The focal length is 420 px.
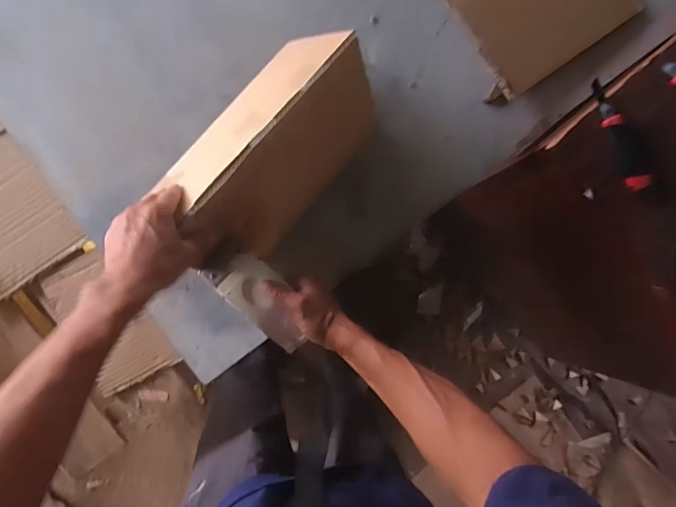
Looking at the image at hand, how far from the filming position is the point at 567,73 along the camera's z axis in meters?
0.748

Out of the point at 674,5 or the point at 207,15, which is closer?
the point at 207,15

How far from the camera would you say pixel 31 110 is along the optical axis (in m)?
0.619

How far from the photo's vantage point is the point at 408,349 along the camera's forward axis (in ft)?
4.888

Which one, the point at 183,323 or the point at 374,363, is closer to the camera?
the point at 374,363

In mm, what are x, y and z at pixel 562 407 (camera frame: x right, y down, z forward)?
(819, 560, 1522)

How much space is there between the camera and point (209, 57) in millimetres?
668

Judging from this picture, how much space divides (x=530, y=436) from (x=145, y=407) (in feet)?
4.274

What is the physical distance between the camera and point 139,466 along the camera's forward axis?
134.5 cm

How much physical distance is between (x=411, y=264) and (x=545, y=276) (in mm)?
427

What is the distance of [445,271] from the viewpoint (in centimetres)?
140.6

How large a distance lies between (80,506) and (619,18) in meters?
1.871

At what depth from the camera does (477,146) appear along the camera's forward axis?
0.712 meters

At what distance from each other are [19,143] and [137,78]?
0.195m

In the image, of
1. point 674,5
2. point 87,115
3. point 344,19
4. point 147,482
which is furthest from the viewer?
point 147,482

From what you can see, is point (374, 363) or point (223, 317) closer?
point (374, 363)

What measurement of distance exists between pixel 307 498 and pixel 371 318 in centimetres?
105.1

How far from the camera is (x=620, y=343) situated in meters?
1.023

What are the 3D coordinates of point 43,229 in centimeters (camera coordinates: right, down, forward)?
(-43.5, -3.6, 63.3)

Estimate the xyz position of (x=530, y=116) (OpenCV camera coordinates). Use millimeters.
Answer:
(340, -241, 736)

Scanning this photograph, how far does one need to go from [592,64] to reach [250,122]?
64.6cm

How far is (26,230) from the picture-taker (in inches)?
24.78

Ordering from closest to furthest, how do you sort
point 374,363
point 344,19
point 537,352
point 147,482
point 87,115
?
1. point 374,363
2. point 87,115
3. point 344,19
4. point 147,482
5. point 537,352
